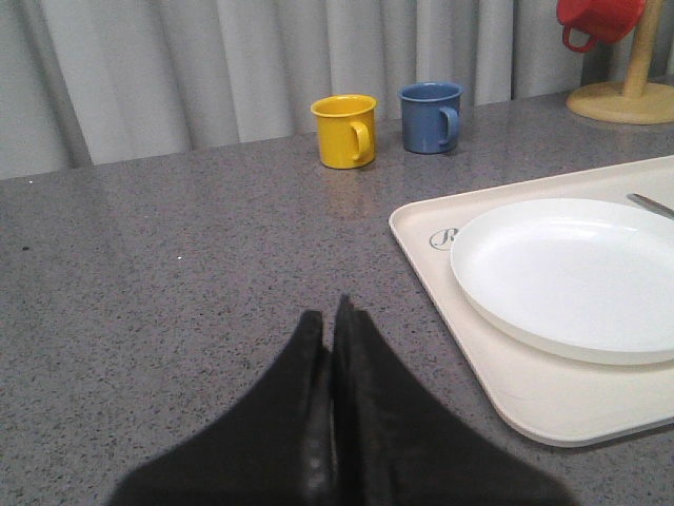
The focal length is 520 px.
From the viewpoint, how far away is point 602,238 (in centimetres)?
42.2

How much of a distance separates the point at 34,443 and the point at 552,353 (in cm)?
31.2

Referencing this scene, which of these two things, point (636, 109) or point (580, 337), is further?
point (636, 109)

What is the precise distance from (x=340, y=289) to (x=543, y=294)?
14.8cm

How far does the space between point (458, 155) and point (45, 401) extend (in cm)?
47.5

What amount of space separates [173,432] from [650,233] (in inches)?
14.68

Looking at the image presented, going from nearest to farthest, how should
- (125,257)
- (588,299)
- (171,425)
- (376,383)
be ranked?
1. (376,383)
2. (171,425)
3. (588,299)
4. (125,257)

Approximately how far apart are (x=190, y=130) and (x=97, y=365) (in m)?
0.431

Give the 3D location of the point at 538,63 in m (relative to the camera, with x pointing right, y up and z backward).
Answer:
(0.293, 0.242, -0.759)

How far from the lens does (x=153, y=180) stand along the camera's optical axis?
0.635m

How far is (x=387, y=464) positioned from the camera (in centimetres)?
6.3

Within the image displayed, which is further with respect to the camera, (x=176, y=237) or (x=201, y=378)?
(x=176, y=237)

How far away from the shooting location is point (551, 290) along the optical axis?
373 millimetres

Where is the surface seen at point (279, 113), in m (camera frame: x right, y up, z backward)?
(-0.081, 0.161, -0.714)

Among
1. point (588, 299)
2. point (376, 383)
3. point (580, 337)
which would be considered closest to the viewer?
point (376, 383)

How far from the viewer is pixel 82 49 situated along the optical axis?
2.069 ft

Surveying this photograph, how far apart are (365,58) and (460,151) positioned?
7.58 inches

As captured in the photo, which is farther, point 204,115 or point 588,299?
point 204,115

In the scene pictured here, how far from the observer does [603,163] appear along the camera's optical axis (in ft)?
1.822

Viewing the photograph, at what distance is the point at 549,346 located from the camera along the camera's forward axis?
314 millimetres

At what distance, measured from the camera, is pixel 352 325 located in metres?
0.109

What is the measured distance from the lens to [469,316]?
35.8cm

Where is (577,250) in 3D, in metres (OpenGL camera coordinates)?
(0.191, -0.016, -0.413)
